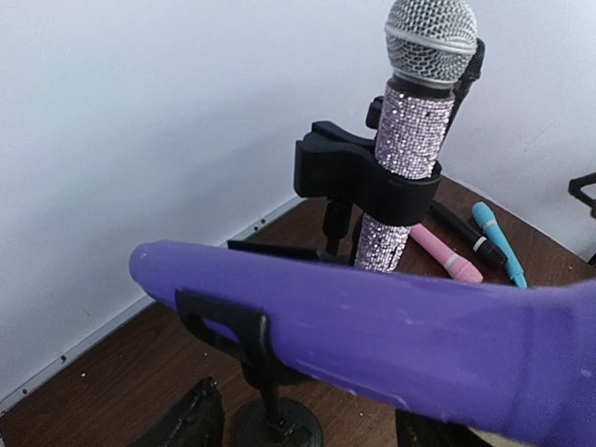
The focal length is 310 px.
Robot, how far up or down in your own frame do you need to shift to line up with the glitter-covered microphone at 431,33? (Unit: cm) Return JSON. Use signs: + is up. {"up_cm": 12.3}
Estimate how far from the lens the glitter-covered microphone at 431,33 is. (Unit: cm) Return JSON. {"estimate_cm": 11.8}
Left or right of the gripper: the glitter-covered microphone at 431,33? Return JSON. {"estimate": "right"}
